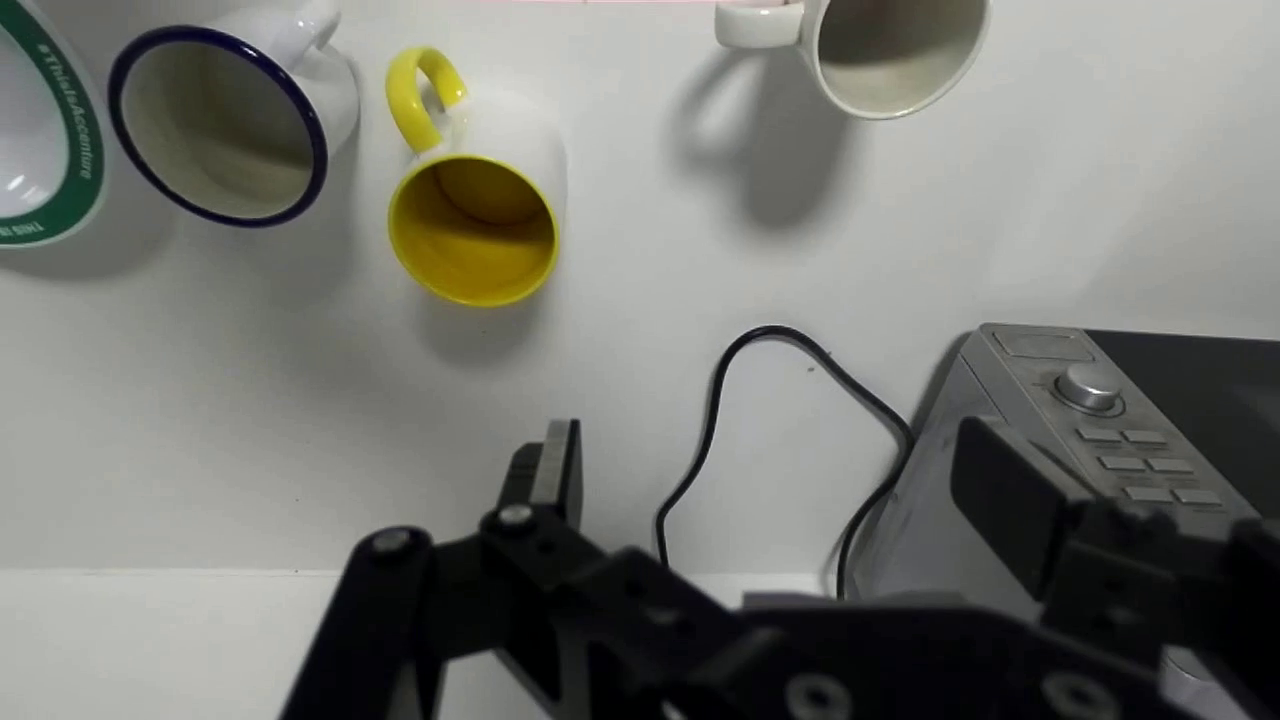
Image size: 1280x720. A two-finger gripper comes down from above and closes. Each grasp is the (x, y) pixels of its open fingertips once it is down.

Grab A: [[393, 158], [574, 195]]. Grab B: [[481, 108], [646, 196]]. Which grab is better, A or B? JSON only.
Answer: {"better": "A", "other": "slips"}

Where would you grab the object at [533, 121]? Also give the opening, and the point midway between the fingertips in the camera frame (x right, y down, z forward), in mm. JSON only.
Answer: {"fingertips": [[392, 170], [572, 196]], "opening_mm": 90, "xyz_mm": [-74, -89, 346]}

